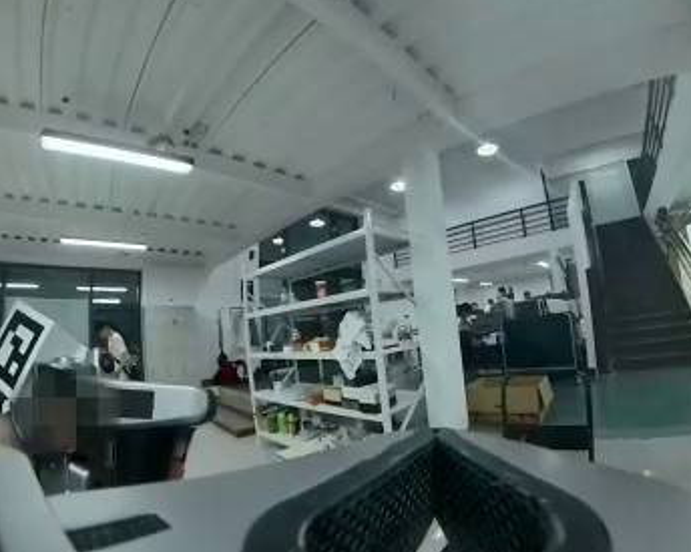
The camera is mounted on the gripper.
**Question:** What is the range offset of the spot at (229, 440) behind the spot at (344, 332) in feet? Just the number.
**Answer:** 4.1

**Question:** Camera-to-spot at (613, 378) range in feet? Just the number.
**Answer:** 7.6

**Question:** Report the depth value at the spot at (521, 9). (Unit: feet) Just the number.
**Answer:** 4.1

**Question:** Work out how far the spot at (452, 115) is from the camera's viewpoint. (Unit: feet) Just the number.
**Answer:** 6.9

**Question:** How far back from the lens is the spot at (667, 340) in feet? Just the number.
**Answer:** 7.4

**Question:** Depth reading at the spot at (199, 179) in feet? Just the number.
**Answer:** 11.2

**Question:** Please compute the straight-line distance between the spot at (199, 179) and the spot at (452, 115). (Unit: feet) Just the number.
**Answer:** 9.2

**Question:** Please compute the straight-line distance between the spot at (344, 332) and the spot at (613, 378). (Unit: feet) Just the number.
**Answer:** 9.5

